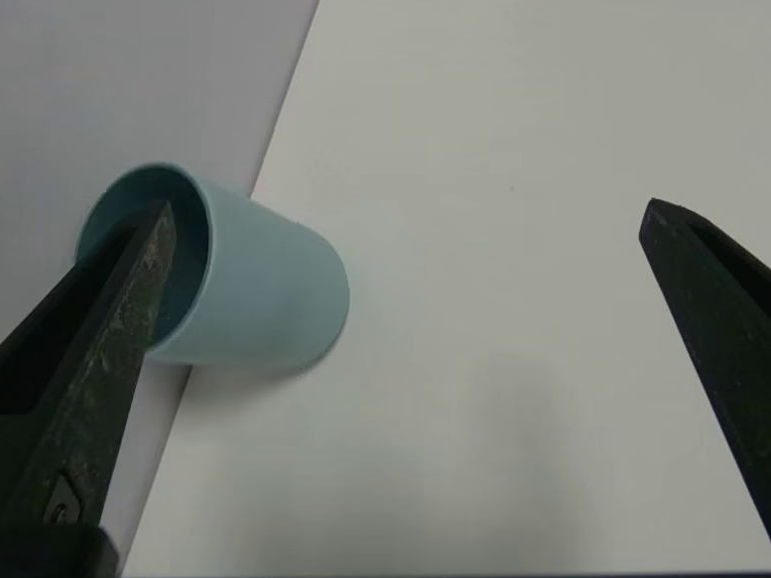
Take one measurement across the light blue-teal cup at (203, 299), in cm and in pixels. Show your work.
Actual span: about 6.8 cm
Edge pixels: (177, 364), (246, 195)
Span in the image = sqrt((246 - 177)^2 + (364 - 195)^2) = 183 px
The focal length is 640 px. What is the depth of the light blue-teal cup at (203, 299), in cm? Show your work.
Depth = focal length * actual span / span in the image = 640 * 6.8 / 183 = 23.8 cm
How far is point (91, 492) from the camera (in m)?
0.08
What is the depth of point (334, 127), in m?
0.35
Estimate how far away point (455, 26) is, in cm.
32.2
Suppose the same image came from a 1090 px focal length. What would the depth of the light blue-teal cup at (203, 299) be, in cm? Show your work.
Depth = focal length * actual span / span in the image = 1090 * 6.8 / 183 = 40.5 cm
